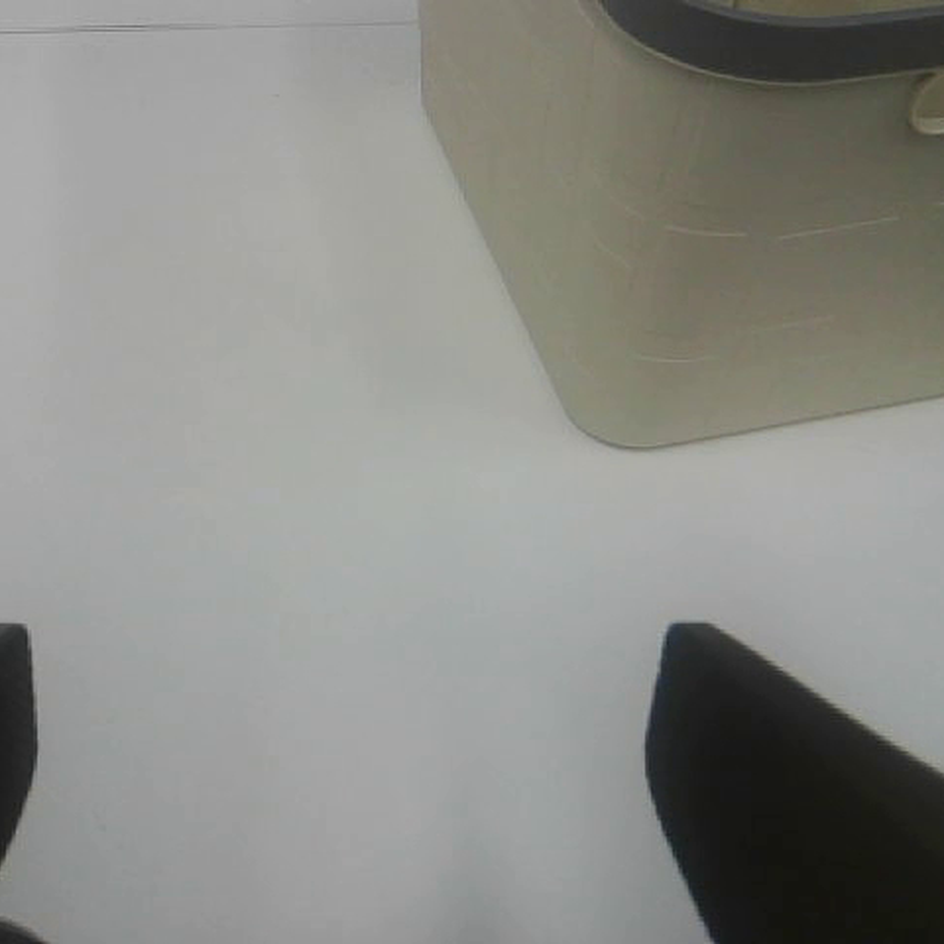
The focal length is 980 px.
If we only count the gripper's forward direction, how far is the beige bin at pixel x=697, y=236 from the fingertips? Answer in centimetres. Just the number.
23.9
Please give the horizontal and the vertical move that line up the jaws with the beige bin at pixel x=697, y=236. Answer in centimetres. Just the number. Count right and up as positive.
(12.7, 1.6)
